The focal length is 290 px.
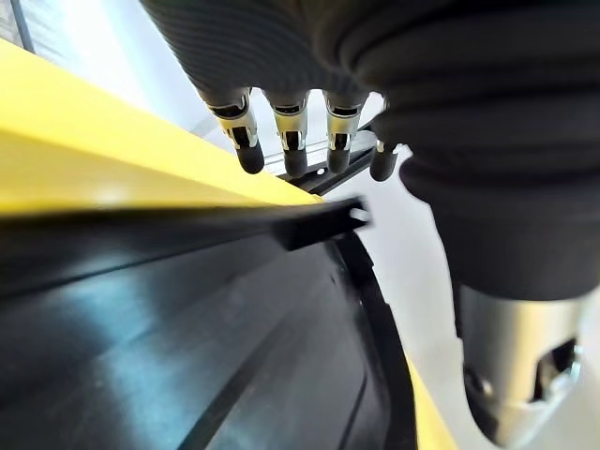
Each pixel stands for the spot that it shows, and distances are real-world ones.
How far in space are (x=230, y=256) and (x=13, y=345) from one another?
0.293ft

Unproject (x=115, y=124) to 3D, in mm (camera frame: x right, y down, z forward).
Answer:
(-84, -52, 130)

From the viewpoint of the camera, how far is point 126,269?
104 mm

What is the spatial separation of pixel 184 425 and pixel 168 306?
0.042m

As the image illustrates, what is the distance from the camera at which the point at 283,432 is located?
0.142 meters

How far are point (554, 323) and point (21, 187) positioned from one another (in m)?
0.146

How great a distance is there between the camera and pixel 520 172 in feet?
0.179

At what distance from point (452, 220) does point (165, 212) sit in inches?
4.50

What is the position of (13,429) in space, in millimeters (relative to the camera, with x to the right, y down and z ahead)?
(-68, 44, 67)

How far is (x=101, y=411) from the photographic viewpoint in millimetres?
84

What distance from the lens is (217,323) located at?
129mm

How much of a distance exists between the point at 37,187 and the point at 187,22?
0.220 feet

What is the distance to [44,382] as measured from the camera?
0.075 m

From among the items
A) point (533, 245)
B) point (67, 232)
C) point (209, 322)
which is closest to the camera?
point (533, 245)

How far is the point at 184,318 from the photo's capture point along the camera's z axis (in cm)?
11.7

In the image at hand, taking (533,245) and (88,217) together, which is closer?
(533,245)

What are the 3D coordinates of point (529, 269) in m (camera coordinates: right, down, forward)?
(0.051, 0.006, 0.068)

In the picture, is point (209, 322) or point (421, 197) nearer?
point (421, 197)

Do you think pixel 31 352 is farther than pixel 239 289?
No

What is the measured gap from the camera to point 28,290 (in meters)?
0.079

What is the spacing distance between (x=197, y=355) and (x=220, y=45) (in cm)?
10.6

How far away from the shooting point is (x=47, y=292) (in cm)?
8.3

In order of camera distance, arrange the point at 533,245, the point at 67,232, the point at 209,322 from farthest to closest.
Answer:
the point at 209,322
the point at 67,232
the point at 533,245
